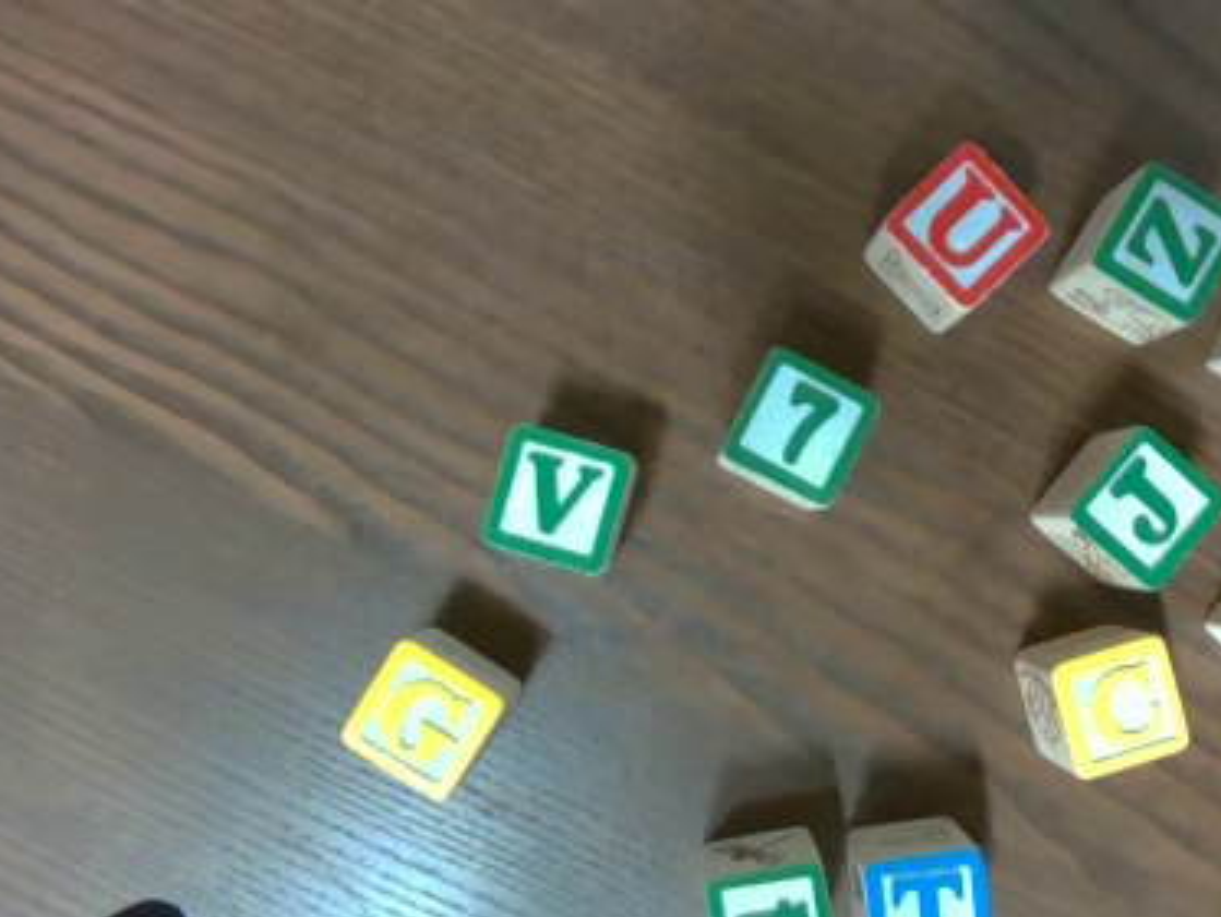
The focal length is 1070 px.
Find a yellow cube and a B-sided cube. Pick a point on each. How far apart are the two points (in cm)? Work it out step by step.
Yellow cube: pixel (437, 699), depth ~ 25.6 cm
B-sided cube: pixel (1130, 509), depth ~ 25.9 cm
Difference in the image plane ~ 17.5 cm
Depth difference = 25.9 - 25.6 = 0.3 cm
Straight-line distance = sqrt(difference in the image plane**2 + depth difference**2) = sqrt(17.5**2 + 0.3**2) = 17.5 cm
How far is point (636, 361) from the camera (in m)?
0.283
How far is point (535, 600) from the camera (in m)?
0.286
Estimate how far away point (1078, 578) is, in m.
0.290
